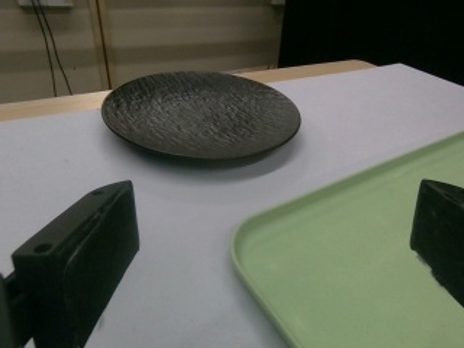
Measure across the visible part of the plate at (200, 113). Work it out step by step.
Physical span: about 20.4 cm
Edge pixels: (102, 115), (299, 115)
Span in pixels = 299 - 102 = 197 px
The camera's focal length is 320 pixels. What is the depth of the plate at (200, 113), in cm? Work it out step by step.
Depth = focal length * physical span / span in pixels = 320 * 20.4 / 197 = 33.1 cm
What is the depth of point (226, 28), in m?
1.606
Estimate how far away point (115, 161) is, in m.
0.276
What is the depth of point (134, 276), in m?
0.186
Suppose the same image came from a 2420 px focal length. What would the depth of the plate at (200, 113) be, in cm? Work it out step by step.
Depth = focal length * physical span / span in pixels = 2420 * 20.4 / 197 = 250.6 cm
